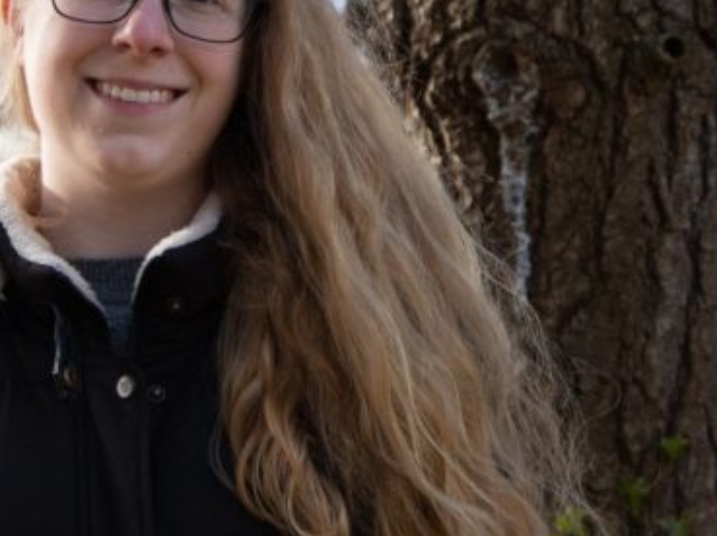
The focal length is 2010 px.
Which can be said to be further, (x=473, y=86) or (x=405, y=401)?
(x=473, y=86)

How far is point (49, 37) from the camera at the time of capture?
2.41 metres

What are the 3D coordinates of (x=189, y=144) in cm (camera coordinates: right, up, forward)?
(-21, 15, 246)

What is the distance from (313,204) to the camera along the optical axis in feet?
8.47

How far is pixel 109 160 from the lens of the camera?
2404 millimetres

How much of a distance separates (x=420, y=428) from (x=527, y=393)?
19.5 inches

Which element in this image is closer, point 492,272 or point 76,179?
point 76,179

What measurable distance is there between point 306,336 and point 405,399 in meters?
0.15

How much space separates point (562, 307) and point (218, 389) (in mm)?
1174

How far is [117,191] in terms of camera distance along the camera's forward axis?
8.12ft

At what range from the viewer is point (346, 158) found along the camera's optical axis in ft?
8.68

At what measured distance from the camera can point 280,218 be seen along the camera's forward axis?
2609 millimetres

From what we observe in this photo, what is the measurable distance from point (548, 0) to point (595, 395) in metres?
0.70

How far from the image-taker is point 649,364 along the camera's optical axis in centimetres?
351

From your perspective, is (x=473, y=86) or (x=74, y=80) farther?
(x=473, y=86)

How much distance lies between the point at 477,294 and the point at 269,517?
472mm

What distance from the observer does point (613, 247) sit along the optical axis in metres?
3.52

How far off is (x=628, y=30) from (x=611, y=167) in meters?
0.24

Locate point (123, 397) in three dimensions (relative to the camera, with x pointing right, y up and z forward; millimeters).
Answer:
(-281, -154, 2408)

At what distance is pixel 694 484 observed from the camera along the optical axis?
11.6 ft

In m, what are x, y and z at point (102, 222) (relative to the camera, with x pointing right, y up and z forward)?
(-0.32, 0.06, 2.50)
